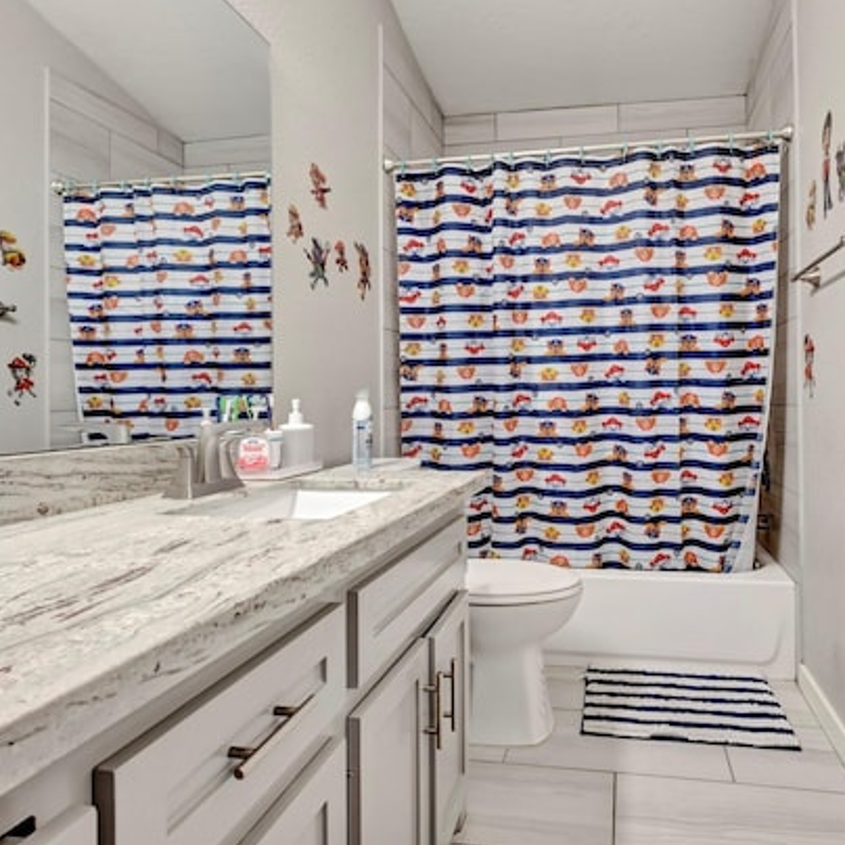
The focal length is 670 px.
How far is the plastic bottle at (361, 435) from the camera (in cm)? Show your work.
Edges: (362, 391), (362, 469)
Actual span ≈ 20.8 cm
Apparent span = 469 - 391 = 78 px
Distance = focal length * actual span / apparent span = 670 * 20.8 / 78 = 178.7 cm
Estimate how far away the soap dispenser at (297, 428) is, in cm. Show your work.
Edges: (294, 398), (299, 467)
Actual span ≈ 16.0 cm
Apparent span = sqrt((299 - 294)^2 + (467 - 398)^2) = 69 px
Distance = focal length * actual span / apparent span = 670 * 16.0 / 69 = 155.4 cm
